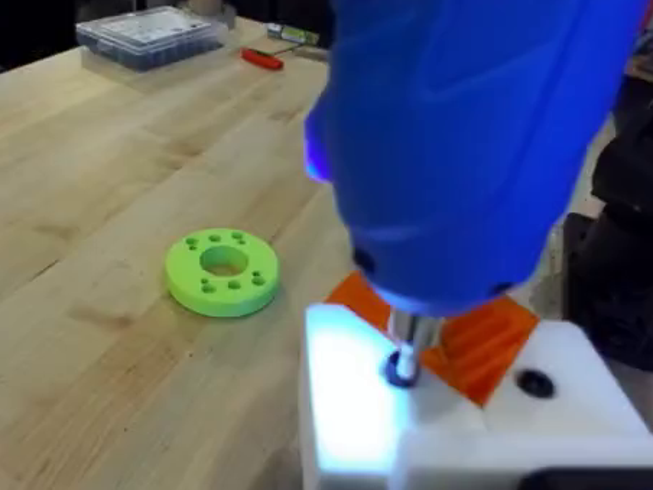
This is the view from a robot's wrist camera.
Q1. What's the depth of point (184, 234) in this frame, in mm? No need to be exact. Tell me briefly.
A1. It's roughly 453 mm from the lens.

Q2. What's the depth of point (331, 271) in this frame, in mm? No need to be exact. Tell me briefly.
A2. It's roughly 449 mm from the lens.

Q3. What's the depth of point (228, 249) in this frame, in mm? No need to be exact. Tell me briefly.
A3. It's roughly 420 mm from the lens.

